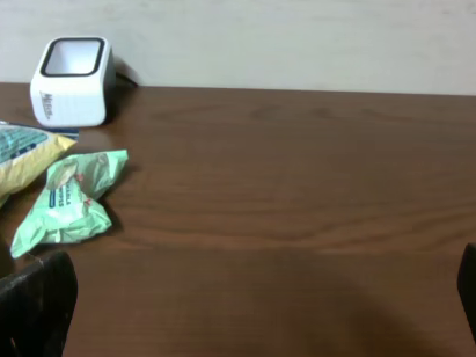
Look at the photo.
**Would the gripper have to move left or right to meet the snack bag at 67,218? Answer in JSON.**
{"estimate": "left"}

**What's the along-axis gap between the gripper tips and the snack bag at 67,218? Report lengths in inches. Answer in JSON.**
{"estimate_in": 7.0}

